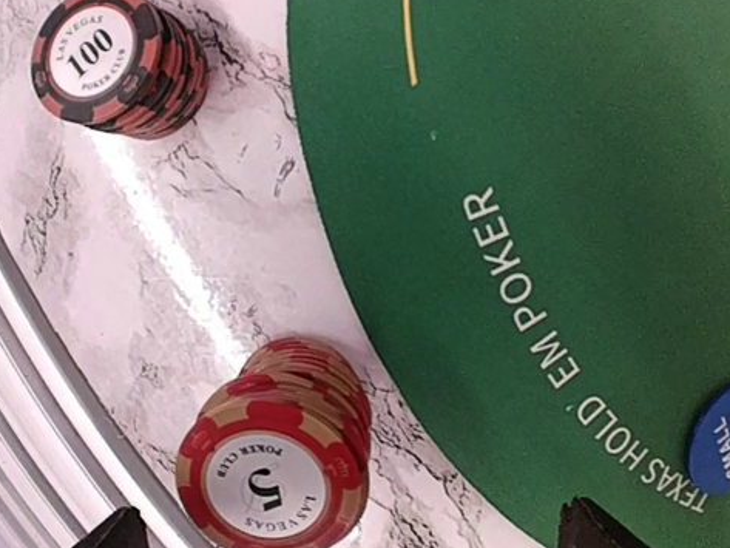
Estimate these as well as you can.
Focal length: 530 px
Let me know the depth of point column 372, row 43. Report lengths in m.
=> 0.15 m
Point column 567, row 392 is how far from the camera? Report lengths in m.
=> 0.17 m
From this vantage point, how far off is point column 545, row 182? Report lengths in m.
=> 0.16 m
